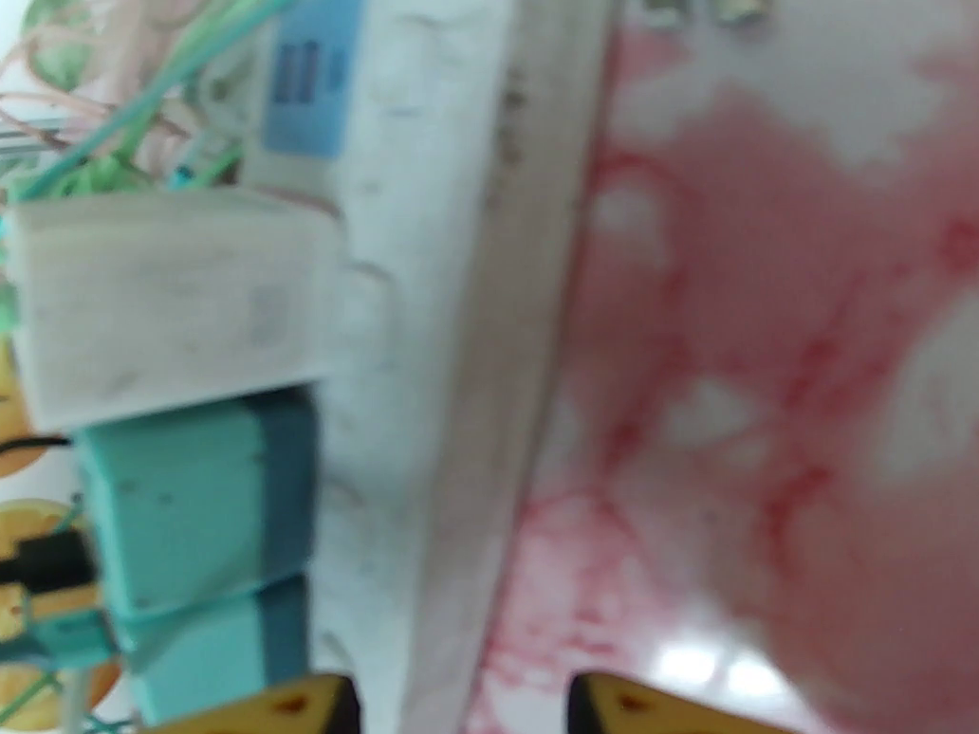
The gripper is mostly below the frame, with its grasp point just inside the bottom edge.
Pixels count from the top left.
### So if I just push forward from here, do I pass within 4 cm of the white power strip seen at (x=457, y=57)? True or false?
False.

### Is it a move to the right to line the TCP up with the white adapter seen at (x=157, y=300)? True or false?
False.

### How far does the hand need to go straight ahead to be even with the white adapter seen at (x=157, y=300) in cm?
About 2.5 cm.

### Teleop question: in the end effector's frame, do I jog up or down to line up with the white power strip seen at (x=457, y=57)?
Up.

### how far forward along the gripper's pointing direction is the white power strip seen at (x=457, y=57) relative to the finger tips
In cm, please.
About 3.8 cm.

